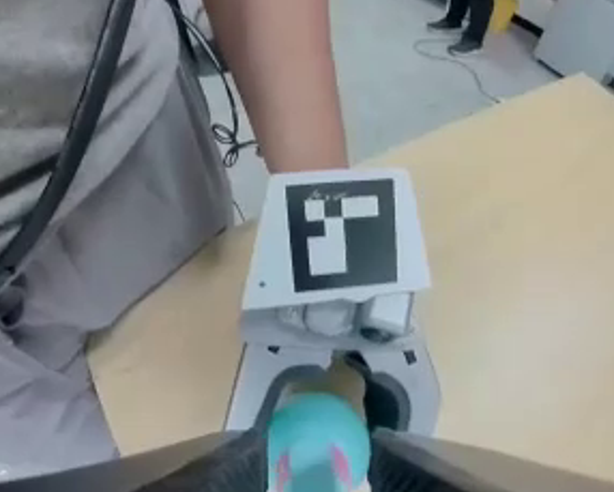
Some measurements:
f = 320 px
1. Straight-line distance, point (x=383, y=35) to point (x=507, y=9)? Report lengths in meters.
1.03 m.
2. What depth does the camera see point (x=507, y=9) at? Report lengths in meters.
1.98 m.
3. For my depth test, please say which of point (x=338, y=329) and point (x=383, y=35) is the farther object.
Point (x=383, y=35).
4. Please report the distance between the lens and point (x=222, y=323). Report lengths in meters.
0.31 m.
